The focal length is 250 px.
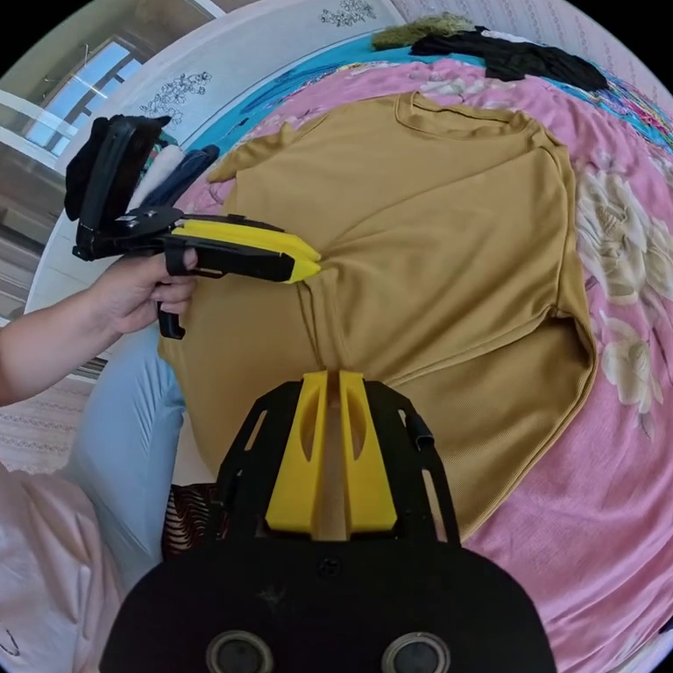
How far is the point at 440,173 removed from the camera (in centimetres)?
20.1

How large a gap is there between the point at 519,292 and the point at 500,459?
0.338ft

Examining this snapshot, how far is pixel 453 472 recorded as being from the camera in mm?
113

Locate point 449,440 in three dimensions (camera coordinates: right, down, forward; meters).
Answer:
(0.065, 0.056, 0.121)

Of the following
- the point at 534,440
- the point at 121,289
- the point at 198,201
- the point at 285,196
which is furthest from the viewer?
the point at 198,201

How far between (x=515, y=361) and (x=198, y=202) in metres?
0.524

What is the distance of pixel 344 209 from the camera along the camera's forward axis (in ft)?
0.724

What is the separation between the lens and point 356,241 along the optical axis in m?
0.199

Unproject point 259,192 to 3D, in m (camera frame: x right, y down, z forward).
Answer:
(-0.098, -0.192, 0.290)

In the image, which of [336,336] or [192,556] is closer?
[192,556]

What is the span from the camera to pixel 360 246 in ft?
0.640

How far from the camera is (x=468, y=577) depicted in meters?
0.032

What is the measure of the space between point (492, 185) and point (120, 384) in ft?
1.848

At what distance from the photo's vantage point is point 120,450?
261 millimetres

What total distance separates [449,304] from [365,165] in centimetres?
19.6

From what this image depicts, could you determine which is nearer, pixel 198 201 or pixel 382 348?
pixel 382 348

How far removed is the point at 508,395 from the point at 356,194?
0.712 feet

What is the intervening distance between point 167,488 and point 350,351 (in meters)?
0.400

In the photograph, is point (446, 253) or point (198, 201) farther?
point (198, 201)

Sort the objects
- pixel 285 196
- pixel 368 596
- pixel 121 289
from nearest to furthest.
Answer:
pixel 368 596 → pixel 121 289 → pixel 285 196

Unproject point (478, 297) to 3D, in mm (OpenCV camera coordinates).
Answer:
(90, -27, 144)

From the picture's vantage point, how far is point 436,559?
37mm

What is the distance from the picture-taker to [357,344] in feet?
0.536
